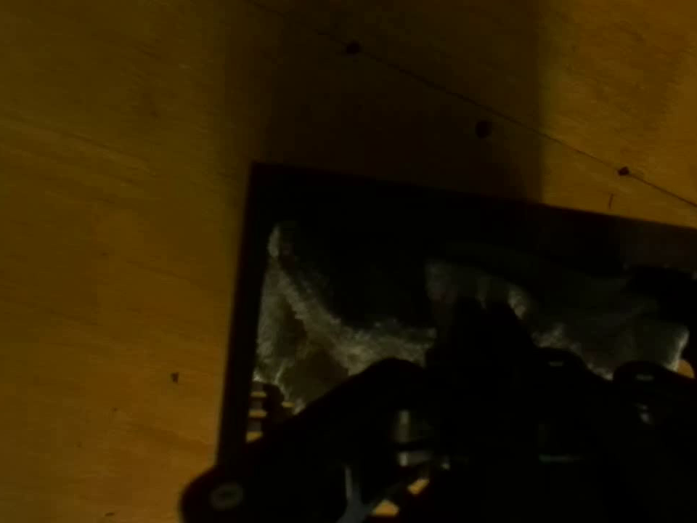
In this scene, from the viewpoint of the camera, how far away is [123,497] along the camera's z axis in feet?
0.790

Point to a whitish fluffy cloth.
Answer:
[377,339]

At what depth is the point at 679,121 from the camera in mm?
259

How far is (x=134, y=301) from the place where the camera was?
0.233 meters

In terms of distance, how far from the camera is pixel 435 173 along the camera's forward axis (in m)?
0.245

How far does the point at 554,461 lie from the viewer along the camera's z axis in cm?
9.2

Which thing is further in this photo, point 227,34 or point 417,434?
point 227,34

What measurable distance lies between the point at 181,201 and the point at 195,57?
60 mm

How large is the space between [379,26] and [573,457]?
0.199 m

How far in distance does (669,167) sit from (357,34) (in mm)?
170

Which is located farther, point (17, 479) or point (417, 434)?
point (17, 479)

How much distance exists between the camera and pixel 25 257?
0.740 ft

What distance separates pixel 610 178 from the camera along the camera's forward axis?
257 millimetres

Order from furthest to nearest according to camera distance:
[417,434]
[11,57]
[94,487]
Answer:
[94,487] → [11,57] → [417,434]

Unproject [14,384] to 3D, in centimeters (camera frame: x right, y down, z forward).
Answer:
(-13.6, 5.1, 23.0)

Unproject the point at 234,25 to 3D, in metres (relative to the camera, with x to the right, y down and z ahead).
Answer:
(-0.047, -0.098, 0.227)

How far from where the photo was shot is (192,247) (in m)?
0.234

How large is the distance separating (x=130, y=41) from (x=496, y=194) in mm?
170
